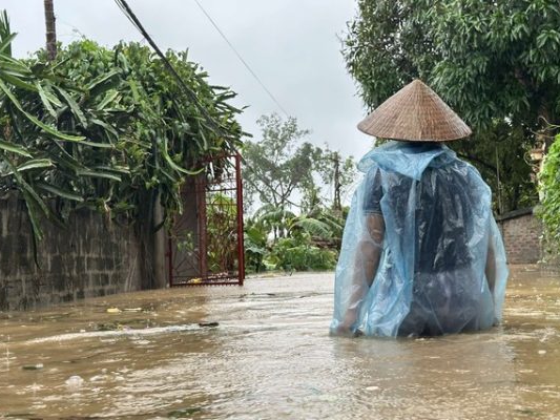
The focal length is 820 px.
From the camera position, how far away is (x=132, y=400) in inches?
114

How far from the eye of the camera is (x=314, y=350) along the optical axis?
13.4 ft

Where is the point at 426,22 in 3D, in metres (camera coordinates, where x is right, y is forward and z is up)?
(3.64, 20.31, 4.68)

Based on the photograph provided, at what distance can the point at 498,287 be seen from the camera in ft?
16.1

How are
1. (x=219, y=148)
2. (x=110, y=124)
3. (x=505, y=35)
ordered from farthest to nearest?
(x=505, y=35) → (x=219, y=148) → (x=110, y=124)

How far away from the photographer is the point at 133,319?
6.48 metres

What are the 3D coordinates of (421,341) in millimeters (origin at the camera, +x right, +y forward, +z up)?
(752, 4314, -699)

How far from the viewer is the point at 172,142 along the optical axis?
41.7 ft

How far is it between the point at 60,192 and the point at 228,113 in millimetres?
6027

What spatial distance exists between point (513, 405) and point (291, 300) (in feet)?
19.1

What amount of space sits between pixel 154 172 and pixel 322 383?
28.7 ft

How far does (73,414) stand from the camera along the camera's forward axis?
271 centimetres

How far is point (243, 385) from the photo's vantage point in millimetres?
3135

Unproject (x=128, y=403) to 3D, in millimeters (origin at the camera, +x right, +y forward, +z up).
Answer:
(-527, 2853, -676)

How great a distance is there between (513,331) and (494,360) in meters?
1.19

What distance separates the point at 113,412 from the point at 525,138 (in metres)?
22.3

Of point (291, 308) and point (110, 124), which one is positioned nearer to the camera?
point (291, 308)

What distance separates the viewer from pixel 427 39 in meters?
21.9

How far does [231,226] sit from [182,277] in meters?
1.40

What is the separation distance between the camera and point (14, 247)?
26.8 feet

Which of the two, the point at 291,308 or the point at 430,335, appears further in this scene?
the point at 291,308

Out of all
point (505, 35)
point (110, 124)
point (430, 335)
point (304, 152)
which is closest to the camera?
point (430, 335)

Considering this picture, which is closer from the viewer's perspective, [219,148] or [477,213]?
[477,213]
